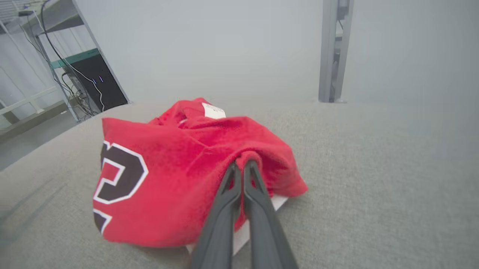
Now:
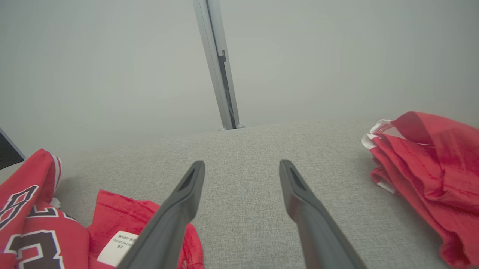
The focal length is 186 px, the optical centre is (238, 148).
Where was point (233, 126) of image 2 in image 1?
[331, 99]
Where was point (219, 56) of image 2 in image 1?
[340, 8]
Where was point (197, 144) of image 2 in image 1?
[308, 115]
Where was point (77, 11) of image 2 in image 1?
out of view
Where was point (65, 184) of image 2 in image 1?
hidden
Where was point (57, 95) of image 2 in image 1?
[160, 45]
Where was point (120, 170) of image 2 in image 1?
hidden
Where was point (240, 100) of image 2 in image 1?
[351, 66]
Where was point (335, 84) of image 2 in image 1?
out of view
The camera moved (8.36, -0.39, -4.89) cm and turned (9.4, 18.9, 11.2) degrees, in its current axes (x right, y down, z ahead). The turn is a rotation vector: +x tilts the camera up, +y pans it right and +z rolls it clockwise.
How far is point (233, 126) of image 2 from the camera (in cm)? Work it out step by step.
In image 1: (331, 99)
Lens distortion: small
With the camera's turn undone = (331, 99) rotated by (-9.4, -18.9, -11.2) degrees = (255, 124)
Parallax in x = 255 - 233 = 22 px
Pixels from centre = 255 - 238 = 17 px
Depth = (focal length · move right - pixels from centre · move ahead) / parallax = (186 · 8.36 - 17 · (-4.89)) / 22 = (1554.96 - (-83.13)) / 22 = 1638.09 / 22 = 74.5 cm
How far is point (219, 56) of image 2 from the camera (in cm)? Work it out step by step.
In image 1: (340, 8)
Lens distortion: too large to triangulate
Estimated depth ≈ 60.4 cm
